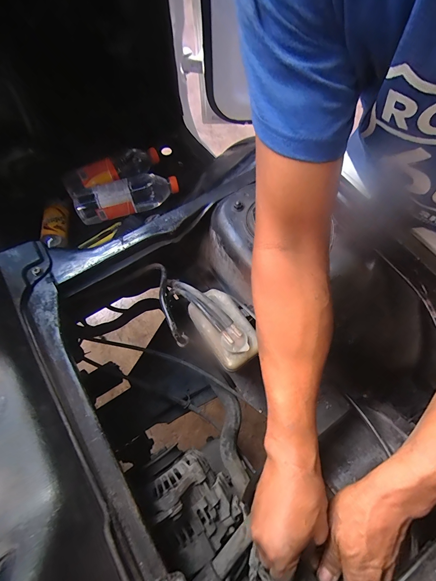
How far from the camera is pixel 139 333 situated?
1206 mm

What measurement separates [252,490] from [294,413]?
0.312 metres

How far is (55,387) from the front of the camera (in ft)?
1.152

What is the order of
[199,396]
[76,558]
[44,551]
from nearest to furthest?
[44,551] < [76,558] < [199,396]

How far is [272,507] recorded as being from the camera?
0.308m

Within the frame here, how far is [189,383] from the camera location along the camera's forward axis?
662 mm

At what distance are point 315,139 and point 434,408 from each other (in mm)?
289

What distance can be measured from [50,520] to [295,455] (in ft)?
0.770

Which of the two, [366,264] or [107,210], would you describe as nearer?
[366,264]

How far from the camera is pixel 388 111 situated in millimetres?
210

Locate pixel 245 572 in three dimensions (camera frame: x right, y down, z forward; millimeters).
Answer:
(34, 351, 362)

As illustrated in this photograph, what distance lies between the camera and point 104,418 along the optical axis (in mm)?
642

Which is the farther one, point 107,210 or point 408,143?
point 107,210

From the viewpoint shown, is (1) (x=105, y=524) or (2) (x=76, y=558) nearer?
(2) (x=76, y=558)

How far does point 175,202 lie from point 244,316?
39.6cm

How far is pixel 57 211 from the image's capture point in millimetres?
667

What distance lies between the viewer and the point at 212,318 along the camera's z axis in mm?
461

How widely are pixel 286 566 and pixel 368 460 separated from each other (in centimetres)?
16.1

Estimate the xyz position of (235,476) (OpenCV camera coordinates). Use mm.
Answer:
(35, 365, 571)

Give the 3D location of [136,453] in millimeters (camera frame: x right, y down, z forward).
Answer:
(-186, 373, 667)

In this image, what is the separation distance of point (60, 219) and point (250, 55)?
0.595 metres

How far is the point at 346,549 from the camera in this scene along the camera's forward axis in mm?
300

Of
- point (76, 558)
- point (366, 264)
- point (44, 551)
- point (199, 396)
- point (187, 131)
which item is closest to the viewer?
point (44, 551)
